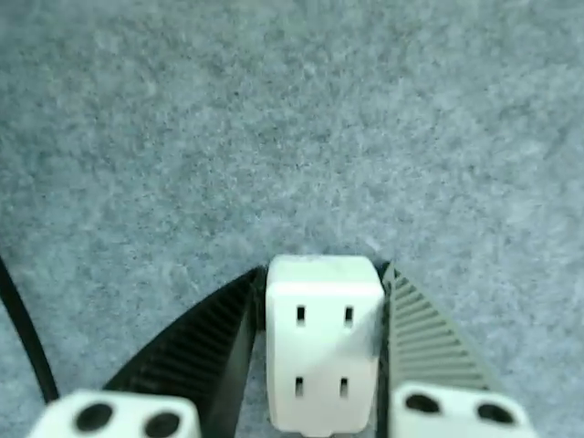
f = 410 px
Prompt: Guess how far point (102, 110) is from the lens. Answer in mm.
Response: approximately 113 mm

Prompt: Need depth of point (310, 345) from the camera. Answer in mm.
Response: approximately 116 mm

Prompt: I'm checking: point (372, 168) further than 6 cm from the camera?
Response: yes

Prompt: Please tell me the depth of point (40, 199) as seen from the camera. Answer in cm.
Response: approximately 12.0 cm

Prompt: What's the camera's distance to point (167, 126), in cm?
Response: approximately 11.4 cm

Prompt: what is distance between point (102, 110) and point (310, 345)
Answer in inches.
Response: approximately 3.4 in

